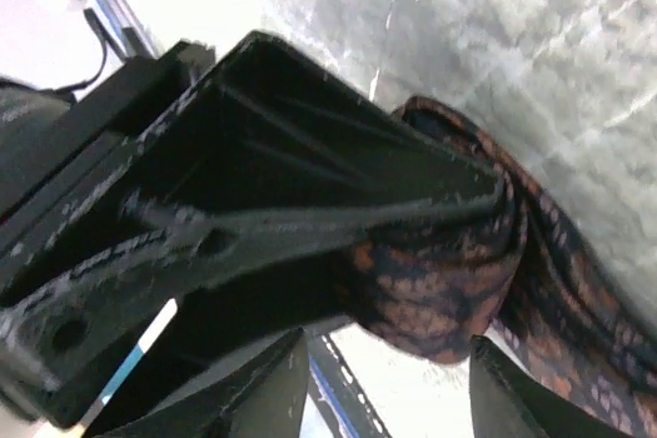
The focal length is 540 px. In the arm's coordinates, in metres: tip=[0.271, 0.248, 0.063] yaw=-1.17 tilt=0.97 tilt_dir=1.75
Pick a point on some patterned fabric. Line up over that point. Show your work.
Patterned fabric: pixel (439, 282)
Where the gripper would land: (509, 284)
Offset right in the picture: about 0.003 m
Offset up in the picture: about 0.016 m
Picture right, in the arm's axes = (cos(yaw), sin(yaw)) = (cos(-1.17), sin(-1.17)) = (0.390, -0.921)
Picture up, in the arm's axes = (-sin(yaw), cos(yaw)) = (0.921, 0.390)
Move = offset right * picture right + offset up * picture up = 0.003 * (0.390, -0.921) + 0.016 * (0.921, 0.390) = (0.016, 0.003) m
Target = tip + move = (0.271, 0.248) + (0.016, 0.003) = (0.287, 0.251) m
Distance to move = sqrt(0.016^2 + 0.003^2) = 0.016 m
Already lined up (within 0.02 m)? 0.016 < 0.02, so yes
